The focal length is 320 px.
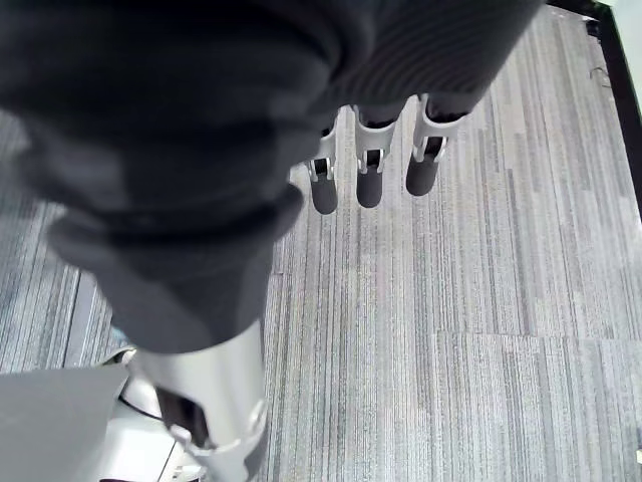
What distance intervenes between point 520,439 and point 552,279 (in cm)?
30.9

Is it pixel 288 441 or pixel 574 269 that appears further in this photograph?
pixel 574 269

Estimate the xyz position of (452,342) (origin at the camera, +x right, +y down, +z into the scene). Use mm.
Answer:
(271, 159, 585)

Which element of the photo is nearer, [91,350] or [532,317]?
[91,350]

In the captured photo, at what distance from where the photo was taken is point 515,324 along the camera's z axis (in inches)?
23.93

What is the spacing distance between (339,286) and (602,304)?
54.1cm

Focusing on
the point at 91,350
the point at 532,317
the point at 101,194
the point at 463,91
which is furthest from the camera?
the point at 532,317

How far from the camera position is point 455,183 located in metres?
0.659

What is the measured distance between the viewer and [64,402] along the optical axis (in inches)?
7.71

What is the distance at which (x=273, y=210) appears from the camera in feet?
0.207

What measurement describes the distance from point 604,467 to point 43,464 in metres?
0.845

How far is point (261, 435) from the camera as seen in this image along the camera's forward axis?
11.6 centimetres

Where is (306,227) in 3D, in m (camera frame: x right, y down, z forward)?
(0.001, -0.055, 0.599)

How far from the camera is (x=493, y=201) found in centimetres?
65.8

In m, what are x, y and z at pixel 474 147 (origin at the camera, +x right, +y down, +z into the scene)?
(0.362, -0.234, 0.682)

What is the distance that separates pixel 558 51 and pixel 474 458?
3.054 ft

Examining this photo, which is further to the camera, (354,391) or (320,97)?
(354,391)

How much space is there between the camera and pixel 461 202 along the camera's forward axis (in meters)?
0.650

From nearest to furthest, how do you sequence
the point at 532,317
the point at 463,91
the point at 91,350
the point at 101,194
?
the point at 101,194, the point at 463,91, the point at 91,350, the point at 532,317

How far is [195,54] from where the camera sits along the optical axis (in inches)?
1.60

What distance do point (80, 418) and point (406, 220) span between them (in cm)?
57.5

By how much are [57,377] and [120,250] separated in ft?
0.723

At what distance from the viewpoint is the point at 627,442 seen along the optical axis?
0.585 m
